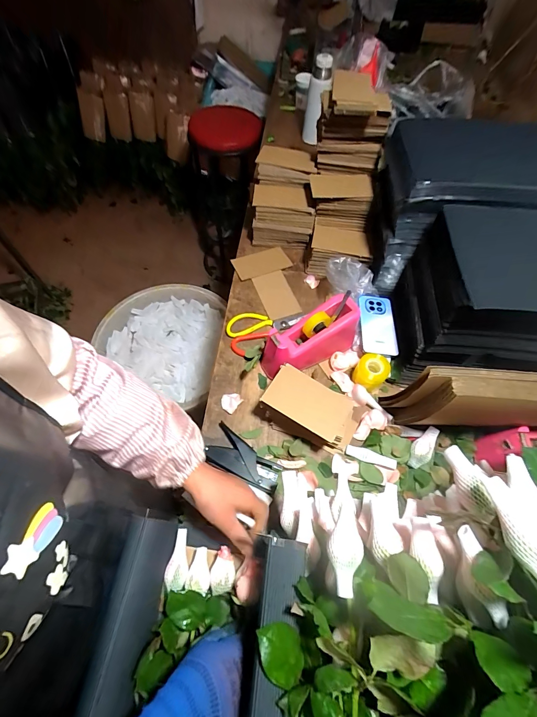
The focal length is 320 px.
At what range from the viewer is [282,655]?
31.9 cm

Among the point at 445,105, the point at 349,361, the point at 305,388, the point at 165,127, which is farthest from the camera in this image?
the point at 165,127

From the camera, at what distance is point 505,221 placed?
60.9cm

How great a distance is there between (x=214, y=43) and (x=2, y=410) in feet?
8.795

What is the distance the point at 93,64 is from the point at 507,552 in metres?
2.818

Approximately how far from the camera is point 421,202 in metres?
0.566

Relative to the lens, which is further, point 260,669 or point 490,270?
point 490,270

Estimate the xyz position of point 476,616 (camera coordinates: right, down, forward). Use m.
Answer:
(0.195, 0.242, 0.304)

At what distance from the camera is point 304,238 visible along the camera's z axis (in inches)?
31.58

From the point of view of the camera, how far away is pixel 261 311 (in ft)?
2.383

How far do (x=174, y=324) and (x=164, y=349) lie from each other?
4.69 inches

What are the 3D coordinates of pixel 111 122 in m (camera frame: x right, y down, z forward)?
(-0.914, -1.374, 1.883)

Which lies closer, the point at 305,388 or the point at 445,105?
the point at 305,388

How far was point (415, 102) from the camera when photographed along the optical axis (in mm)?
1086

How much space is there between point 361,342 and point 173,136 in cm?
174.5

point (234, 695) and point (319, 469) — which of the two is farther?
point (319, 469)

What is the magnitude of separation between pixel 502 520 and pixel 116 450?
16.06 inches

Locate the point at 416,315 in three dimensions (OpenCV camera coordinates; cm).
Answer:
(27.4, -7.9, 59.8)

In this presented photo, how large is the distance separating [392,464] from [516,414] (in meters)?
0.206

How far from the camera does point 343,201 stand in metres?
0.730

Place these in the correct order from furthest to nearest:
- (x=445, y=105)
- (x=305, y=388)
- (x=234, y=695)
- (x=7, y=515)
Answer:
(x=445, y=105) → (x=305, y=388) → (x=234, y=695) → (x=7, y=515)

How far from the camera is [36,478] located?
24.7 cm

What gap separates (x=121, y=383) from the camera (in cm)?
41.9
